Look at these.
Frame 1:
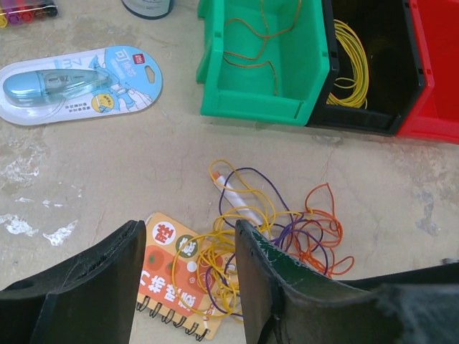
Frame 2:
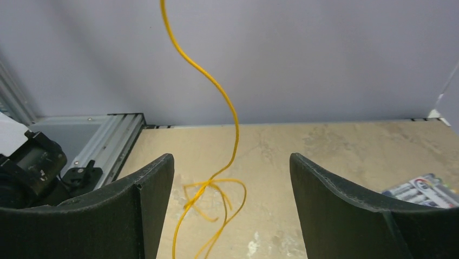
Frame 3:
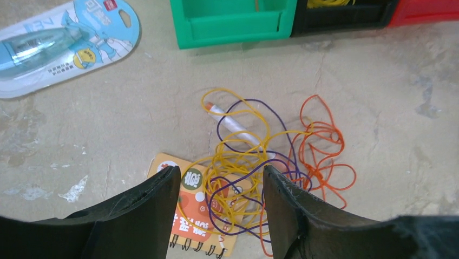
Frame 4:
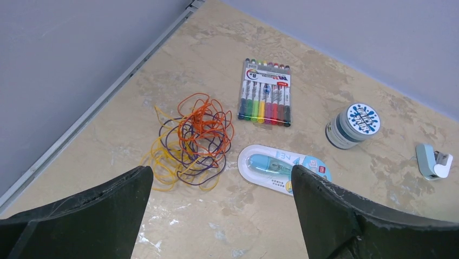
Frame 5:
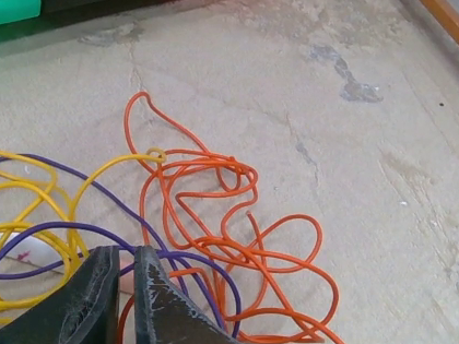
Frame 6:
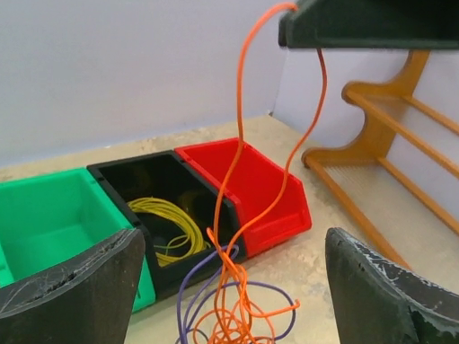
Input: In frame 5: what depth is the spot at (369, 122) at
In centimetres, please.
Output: 31.6 centimetres
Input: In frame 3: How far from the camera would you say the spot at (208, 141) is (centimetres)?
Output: 25.4 centimetres
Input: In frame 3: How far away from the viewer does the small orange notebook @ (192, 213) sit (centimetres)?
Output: 23.2 centimetres
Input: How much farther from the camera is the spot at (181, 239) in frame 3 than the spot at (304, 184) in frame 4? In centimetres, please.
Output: 10.4 centimetres
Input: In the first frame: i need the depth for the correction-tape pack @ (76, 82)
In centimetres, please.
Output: 29.2 centimetres
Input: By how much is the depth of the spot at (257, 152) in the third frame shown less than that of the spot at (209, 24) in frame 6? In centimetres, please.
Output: 44.8 centimetres
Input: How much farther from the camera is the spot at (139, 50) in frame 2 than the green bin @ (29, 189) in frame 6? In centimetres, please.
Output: 7.3 centimetres
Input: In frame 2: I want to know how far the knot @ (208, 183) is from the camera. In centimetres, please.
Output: 43.0 centimetres
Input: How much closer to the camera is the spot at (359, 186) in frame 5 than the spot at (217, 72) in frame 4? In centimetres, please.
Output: 19.7 centimetres
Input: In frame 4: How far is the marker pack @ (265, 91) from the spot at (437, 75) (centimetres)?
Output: 34.4 centimetres
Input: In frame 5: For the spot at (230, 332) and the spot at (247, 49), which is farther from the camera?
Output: the spot at (247, 49)
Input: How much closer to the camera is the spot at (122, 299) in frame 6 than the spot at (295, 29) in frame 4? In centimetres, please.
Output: 40.7 centimetres
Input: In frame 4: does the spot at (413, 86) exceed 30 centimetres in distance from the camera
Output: yes
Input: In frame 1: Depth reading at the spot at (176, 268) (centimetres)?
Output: 28.3 centimetres
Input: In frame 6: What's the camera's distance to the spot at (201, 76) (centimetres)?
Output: 74.8 centimetres
